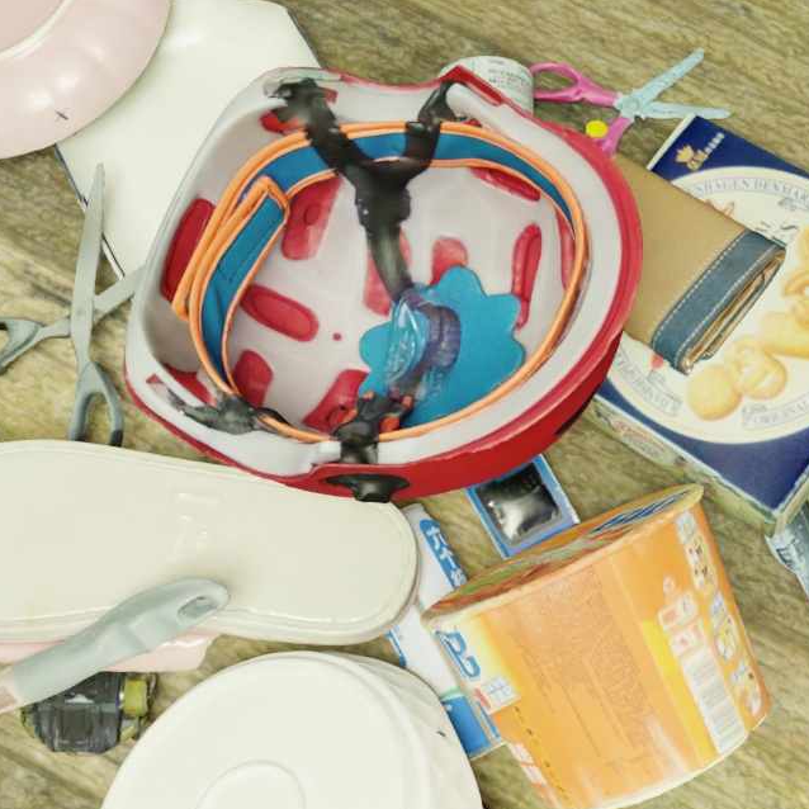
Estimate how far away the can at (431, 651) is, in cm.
62.9
